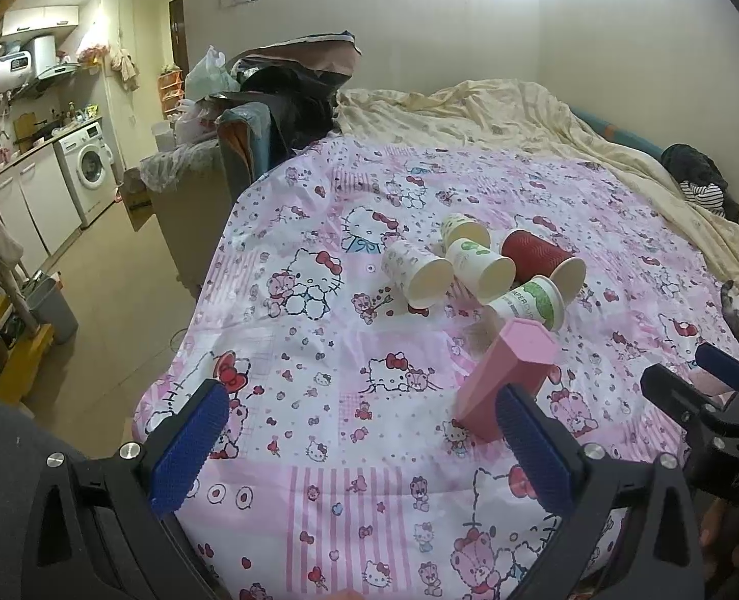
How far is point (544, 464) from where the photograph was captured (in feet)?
0.226

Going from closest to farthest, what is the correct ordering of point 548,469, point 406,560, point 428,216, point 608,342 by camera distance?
point 548,469 → point 406,560 → point 608,342 → point 428,216

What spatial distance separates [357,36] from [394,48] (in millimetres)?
218

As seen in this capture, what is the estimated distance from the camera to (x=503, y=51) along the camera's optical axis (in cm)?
130.6

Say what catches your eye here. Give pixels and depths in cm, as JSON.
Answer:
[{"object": "Hello Kitty bedspread", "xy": [338, 333], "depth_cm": 34.4}, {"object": "pink faceted cup", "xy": [503, 375], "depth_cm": 20.7}]

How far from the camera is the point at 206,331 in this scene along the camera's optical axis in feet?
1.156

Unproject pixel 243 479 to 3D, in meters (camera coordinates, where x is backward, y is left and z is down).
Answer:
(-0.191, 0.091, 0.133)

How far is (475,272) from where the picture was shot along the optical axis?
1.203ft

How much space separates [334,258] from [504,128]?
1230 millimetres

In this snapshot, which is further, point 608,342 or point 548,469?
point 608,342

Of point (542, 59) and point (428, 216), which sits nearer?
point (428, 216)

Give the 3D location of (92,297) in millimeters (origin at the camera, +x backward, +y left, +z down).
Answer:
(-1133, 1404, -2)

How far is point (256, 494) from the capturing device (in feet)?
0.597

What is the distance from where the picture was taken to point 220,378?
277 millimetres

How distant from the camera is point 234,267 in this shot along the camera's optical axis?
0.435 m

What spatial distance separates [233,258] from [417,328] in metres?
0.294

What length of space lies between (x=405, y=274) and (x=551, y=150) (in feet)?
3.699

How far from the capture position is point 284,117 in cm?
72.9
